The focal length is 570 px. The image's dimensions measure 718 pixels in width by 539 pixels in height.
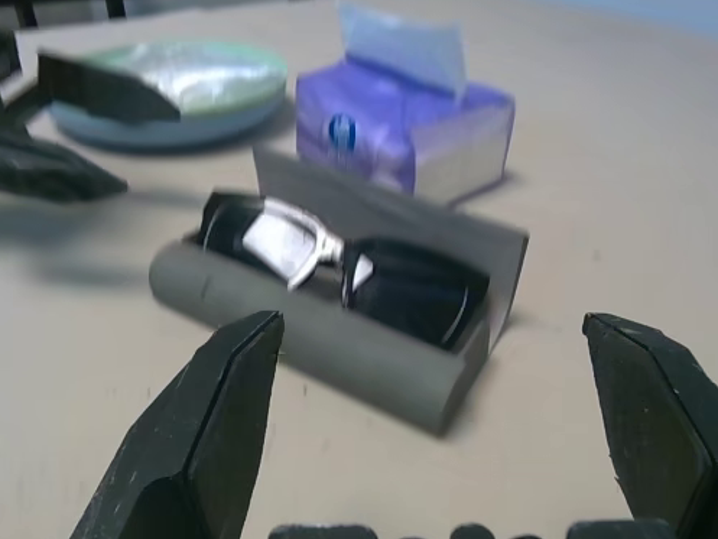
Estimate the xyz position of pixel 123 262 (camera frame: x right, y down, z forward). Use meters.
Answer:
(-0.120, -0.004, 0.294)

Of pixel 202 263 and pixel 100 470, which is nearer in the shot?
pixel 100 470

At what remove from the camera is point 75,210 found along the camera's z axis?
0.33 metres

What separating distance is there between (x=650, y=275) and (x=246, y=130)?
30.5 cm

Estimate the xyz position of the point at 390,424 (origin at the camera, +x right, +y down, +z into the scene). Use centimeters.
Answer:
(1.3, 6.0, 22.0)

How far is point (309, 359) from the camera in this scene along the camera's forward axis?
0.772 feet

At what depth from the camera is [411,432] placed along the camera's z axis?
217 millimetres

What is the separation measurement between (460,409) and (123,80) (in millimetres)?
233

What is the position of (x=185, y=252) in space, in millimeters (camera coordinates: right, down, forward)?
(-79, -8, 264)

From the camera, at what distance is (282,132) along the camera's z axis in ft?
1.47

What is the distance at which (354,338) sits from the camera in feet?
0.74

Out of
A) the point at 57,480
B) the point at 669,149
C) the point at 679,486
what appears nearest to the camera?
the point at 679,486

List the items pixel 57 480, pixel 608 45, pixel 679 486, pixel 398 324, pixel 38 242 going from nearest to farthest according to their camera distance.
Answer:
pixel 679 486, pixel 57 480, pixel 398 324, pixel 38 242, pixel 608 45

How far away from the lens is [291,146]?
0.43 meters

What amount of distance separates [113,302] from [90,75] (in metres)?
0.12

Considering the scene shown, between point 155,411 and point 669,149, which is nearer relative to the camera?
point 155,411

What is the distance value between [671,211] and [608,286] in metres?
0.12

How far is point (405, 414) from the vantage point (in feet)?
0.72

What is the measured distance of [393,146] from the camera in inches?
13.18

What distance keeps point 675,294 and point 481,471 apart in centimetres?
17.6

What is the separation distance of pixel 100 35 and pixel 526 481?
2.158 feet

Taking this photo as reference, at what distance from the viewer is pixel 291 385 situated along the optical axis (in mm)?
233

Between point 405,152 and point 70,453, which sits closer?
point 70,453
